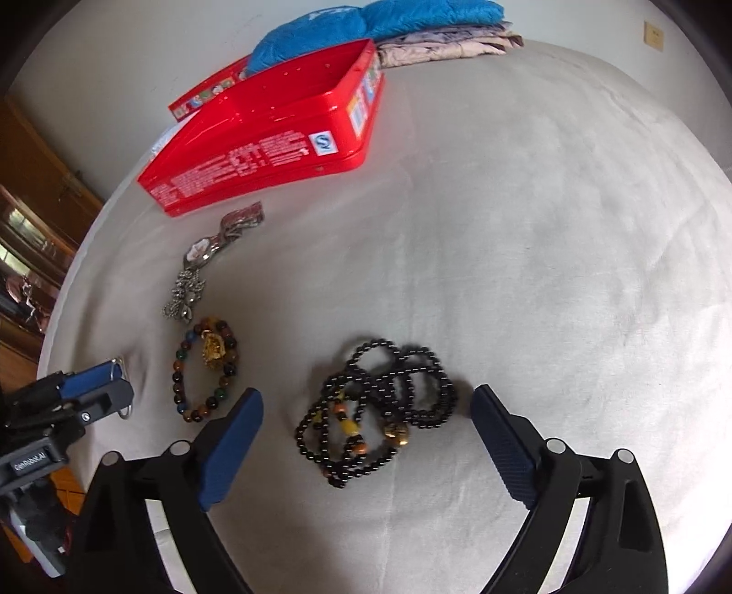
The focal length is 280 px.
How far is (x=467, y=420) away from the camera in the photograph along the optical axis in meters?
0.108

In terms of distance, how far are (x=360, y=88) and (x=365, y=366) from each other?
0.710ft

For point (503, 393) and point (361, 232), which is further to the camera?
point (361, 232)

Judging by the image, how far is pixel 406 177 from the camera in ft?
0.580

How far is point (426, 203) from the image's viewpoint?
0.162 m

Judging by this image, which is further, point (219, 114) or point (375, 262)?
point (219, 114)

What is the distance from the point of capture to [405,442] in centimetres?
10.8

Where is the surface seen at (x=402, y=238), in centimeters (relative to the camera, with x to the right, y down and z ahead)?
(2.1, -4.1, 15.5)

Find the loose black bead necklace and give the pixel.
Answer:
(376, 411)

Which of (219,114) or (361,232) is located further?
(219,114)

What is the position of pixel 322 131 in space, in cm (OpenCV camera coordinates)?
(-3.0, -12.5, 16.5)

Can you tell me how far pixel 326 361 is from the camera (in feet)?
0.445

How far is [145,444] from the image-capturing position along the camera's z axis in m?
0.142

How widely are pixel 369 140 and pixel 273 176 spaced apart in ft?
0.287

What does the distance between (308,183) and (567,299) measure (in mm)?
196

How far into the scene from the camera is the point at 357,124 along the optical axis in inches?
7.01

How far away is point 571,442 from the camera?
0.089 meters

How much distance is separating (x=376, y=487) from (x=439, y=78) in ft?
1.336
